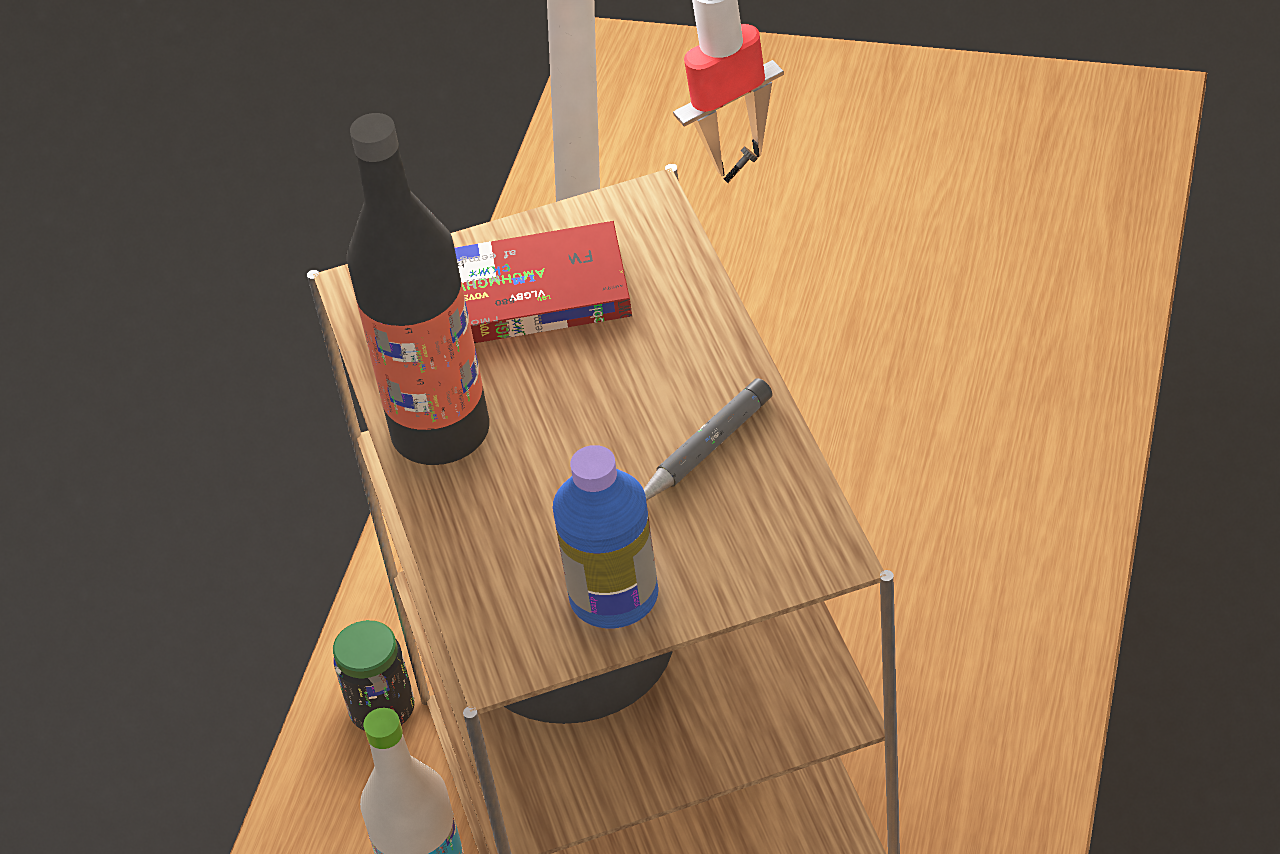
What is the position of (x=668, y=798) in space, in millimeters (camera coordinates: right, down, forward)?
(22, 280, 1869)

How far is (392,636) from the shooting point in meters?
2.364

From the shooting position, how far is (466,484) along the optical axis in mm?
1836

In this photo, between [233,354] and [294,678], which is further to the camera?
[233,354]

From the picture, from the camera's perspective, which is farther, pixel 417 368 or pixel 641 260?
pixel 641 260

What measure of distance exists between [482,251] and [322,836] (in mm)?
671

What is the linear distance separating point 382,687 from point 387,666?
0.078 ft

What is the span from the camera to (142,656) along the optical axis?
3.516 m

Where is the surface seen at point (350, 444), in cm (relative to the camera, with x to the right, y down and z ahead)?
(-43.8, 2.7, 375.1)

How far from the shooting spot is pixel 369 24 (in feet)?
14.510

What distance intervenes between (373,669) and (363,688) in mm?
27

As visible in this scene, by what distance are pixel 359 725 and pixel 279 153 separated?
1.980 metres

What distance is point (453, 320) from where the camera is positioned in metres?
1.760

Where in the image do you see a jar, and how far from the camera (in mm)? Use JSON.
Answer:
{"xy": [372, 671], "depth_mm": 2344}

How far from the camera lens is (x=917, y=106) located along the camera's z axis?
295.8cm

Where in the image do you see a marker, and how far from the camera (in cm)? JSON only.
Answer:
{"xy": [709, 437], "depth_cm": 182.2}

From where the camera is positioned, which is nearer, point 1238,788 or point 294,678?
point 1238,788

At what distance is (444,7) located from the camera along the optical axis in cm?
443.6

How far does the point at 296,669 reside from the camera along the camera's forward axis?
347.6 cm
